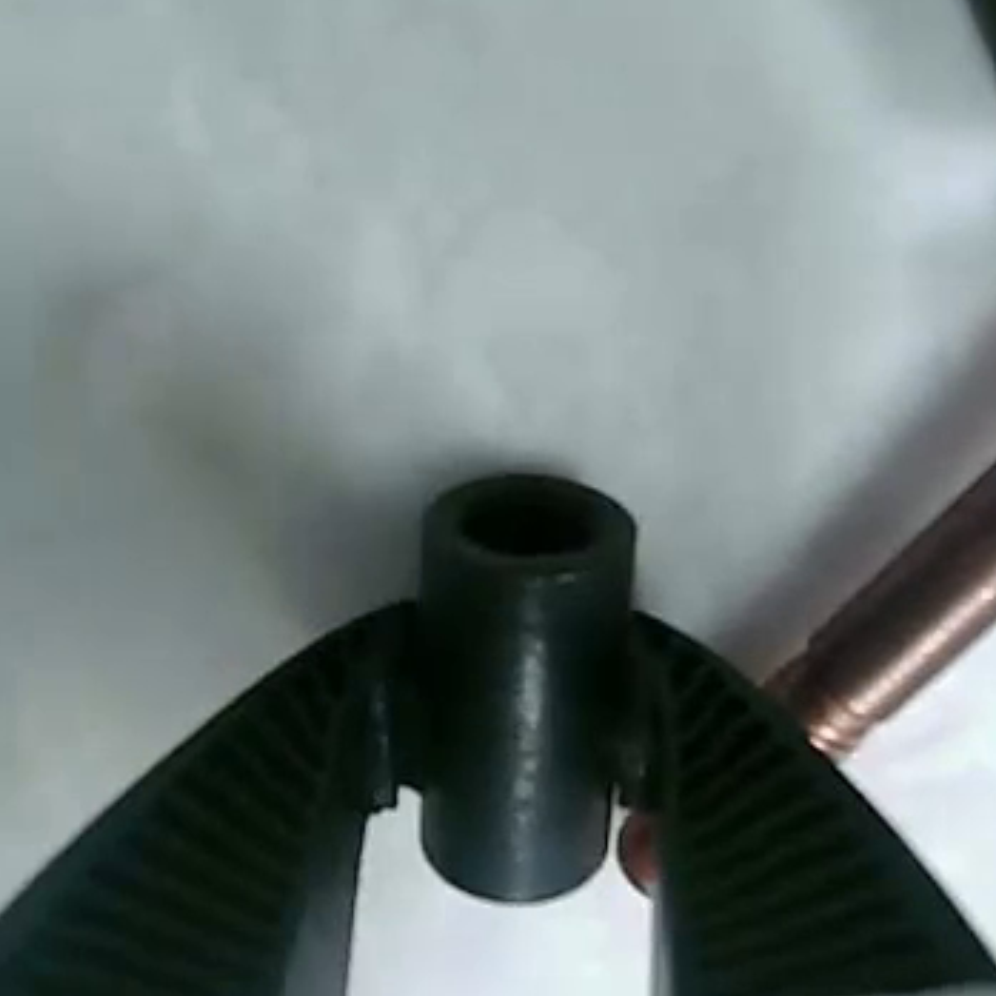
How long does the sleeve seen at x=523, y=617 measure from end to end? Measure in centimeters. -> 4 centimeters
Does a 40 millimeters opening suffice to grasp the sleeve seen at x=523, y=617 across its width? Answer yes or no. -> yes
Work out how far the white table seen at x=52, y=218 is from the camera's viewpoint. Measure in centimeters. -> 14 centimeters
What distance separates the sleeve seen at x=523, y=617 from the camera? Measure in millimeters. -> 121 millimeters
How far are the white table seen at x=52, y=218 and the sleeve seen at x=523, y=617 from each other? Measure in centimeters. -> 7 centimeters
